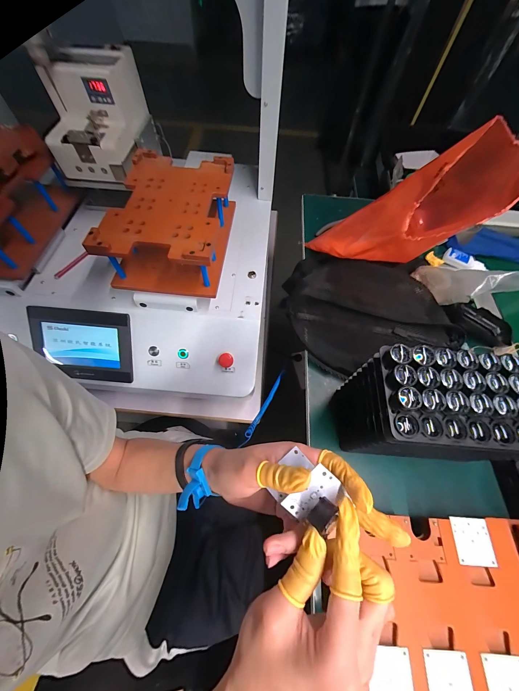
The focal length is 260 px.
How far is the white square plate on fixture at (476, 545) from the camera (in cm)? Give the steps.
Edge pixels: (450, 516), (497, 567)
Physical span ≈ 8.3 cm
Span in pixels = √((497 − 450)² + (567 − 516)²) = 69 px
Depth = focal length × physical span ÷ span in pixels = 260 × 8.3 ÷ 69 = 31.3 cm
